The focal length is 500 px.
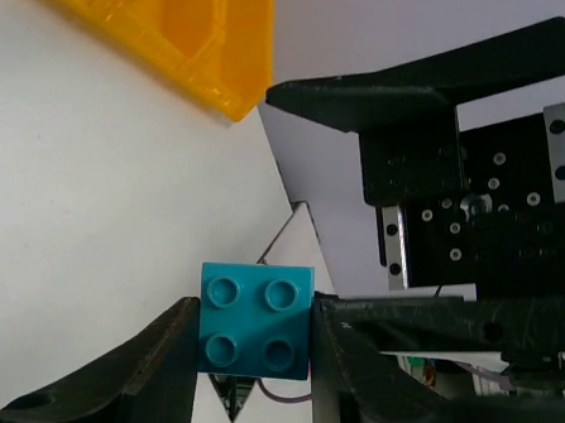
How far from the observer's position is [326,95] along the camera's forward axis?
0.647 ft

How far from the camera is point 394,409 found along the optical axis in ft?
0.225

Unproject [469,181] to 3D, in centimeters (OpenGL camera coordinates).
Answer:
(8.8, 1.4, -23.6)

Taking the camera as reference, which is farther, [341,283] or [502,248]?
[341,283]

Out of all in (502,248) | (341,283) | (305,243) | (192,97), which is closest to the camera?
(502,248)

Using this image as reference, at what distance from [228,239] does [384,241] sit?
43.1 centimetres

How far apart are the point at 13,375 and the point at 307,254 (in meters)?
0.564

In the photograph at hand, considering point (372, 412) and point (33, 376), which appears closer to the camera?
point (372, 412)

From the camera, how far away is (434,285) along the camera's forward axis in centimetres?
24.2

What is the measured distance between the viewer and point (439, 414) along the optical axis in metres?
0.040

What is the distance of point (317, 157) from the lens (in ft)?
2.749

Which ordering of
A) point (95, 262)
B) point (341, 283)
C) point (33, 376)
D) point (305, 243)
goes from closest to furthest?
point (33, 376), point (95, 262), point (305, 243), point (341, 283)

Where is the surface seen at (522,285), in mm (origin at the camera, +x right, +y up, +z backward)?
(101, -31, -207)

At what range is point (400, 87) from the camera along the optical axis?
0.656 ft

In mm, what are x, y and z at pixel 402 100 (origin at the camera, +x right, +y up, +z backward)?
(49, 45, -207)

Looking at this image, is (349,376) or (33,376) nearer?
(349,376)

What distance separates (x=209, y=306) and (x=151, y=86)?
18.66 inches

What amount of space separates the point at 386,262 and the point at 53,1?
393 mm

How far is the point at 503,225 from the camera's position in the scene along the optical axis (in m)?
0.213

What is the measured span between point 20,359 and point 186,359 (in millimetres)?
329

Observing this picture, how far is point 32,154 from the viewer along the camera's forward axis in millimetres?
415

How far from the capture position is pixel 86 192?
462 mm

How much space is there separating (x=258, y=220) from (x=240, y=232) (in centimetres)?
5.5
